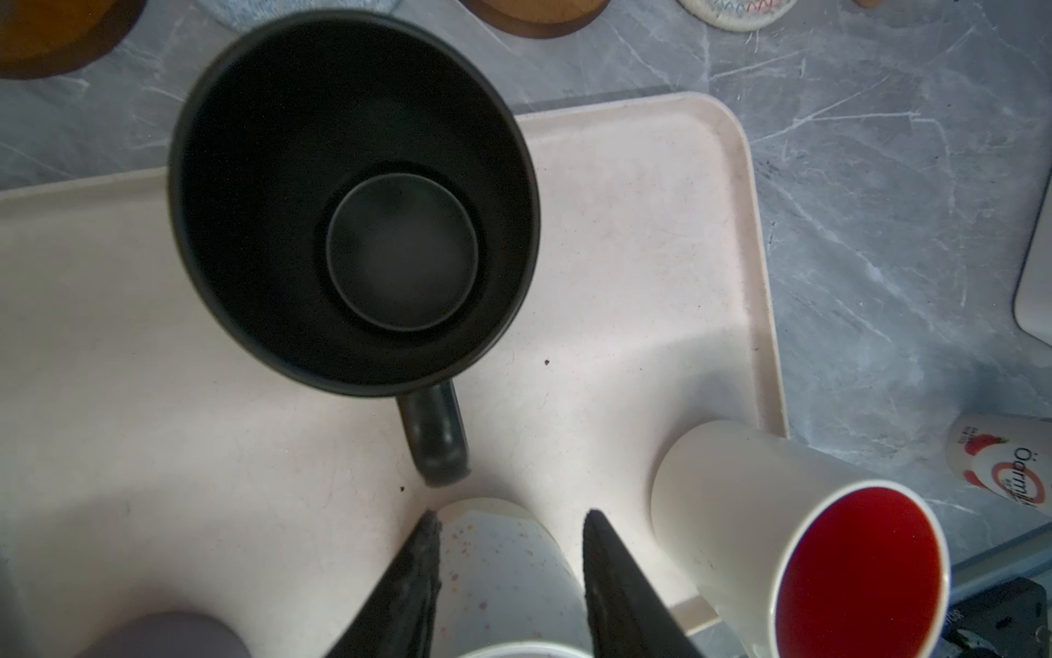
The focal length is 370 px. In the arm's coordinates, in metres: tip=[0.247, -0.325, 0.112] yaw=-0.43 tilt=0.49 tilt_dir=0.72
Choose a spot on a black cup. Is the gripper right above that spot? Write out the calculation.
Black cup: pixel (352, 199)
Spot straight below the gripper: (468, 426)
Offset right in the picture ≈ -0.053 m
Offset up in the picture ≈ 0.101 m
Picture right, in the arm's axes = (cos(yaw), sin(yaw)) = (cos(-0.43), sin(-0.43)) = (0.909, -0.417)
Picture up, in the arm's axes = (-sin(yaw), cos(yaw)) = (0.417, 0.909)
Move = offset right × picture right + offset up × picture up = -0.053 × (0.909, -0.417) + 0.101 × (0.417, 0.909) = (-0.006, 0.114) m
Goal = tip + move = (0.247, -0.325) + (-0.006, 0.114) = (0.241, -0.211) m
Distance to move = √((-0.006)² + 0.114²) = 0.114 m
Lined up (within 0.02 m)? 0.114 ≥ 0.02, so no
